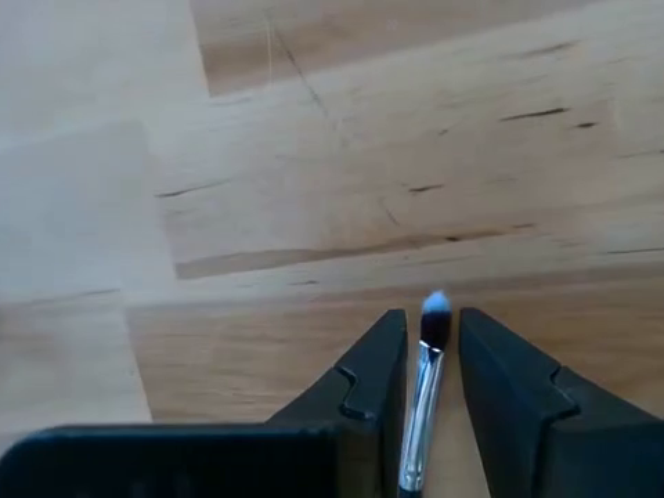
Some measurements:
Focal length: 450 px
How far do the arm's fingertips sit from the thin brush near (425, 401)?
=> roughly 2.2 centimetres
